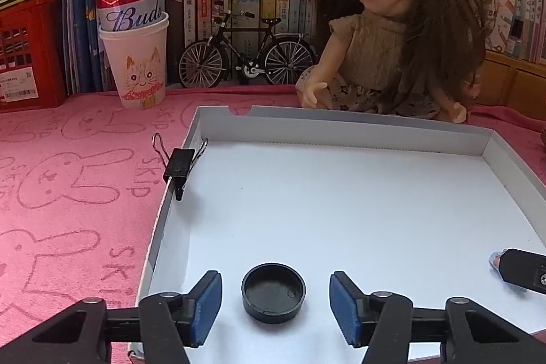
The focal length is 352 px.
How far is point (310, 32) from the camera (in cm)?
41.4
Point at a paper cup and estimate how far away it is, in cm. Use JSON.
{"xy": [137, 67], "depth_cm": 33.3}
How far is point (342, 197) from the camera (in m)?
0.27
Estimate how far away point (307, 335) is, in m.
0.17
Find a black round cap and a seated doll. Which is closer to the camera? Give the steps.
Black round cap: at (274, 293), depth ≈ 18.7 cm
Seated doll: at (393, 39), depth ≈ 32.4 cm
Compare the depths: 18.7 < 32.4
Closer to the camera: black round cap
